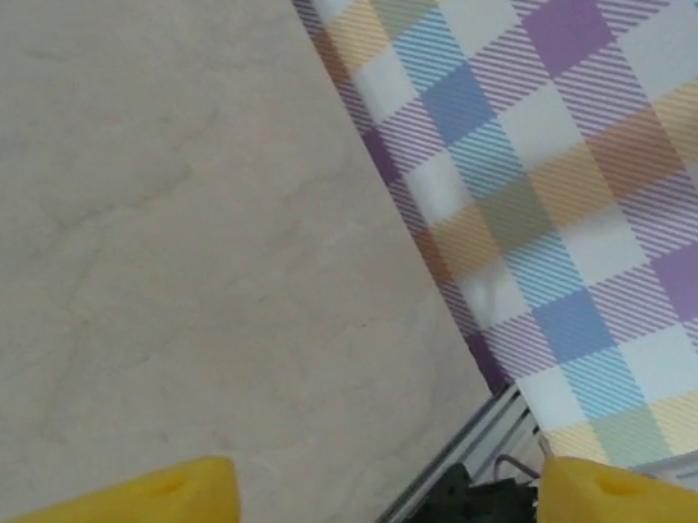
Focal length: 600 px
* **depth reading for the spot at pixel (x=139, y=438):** 45.7 centimeters
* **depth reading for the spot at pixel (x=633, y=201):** 73.0 centimeters
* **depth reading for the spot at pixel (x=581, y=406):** 82.9 centimeters
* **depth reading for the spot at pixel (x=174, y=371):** 50.0 centimeters
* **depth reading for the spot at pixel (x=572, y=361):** 82.2 centimeters
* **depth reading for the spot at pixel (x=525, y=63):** 76.9 centimeters
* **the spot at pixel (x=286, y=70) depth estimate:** 78.8 centimeters
